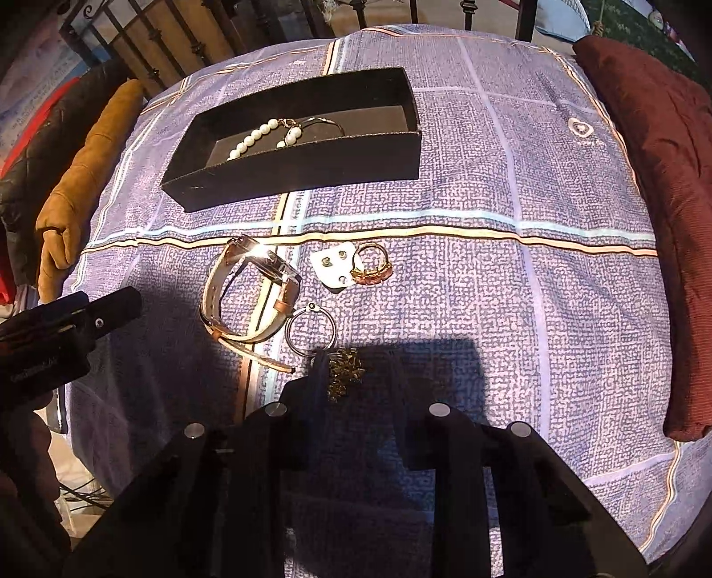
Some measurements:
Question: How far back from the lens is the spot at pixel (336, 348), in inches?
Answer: Around 5.6 in.

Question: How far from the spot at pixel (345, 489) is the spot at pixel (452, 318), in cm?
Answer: The distance is about 10.4 cm.

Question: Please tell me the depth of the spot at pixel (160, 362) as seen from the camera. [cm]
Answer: Maybe 15.1 cm.

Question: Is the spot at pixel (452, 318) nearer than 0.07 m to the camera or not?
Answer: no

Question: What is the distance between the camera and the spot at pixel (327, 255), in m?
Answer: About 0.160 m from the camera.

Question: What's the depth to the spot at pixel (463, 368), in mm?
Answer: Its depth is about 122 mm.

